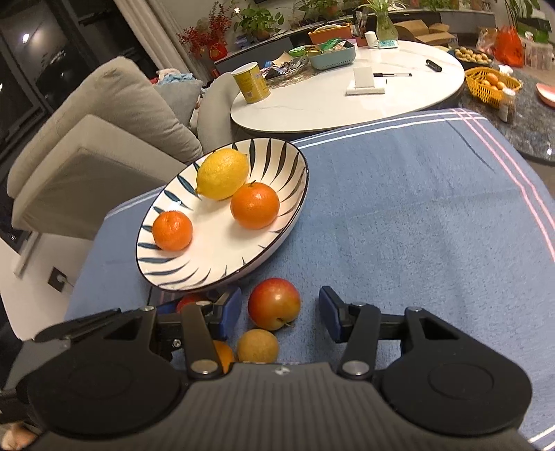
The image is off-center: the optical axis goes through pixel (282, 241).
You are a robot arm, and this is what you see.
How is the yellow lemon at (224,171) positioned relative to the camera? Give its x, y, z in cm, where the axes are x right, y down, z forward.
(-5.2, -5.5, 23.5)
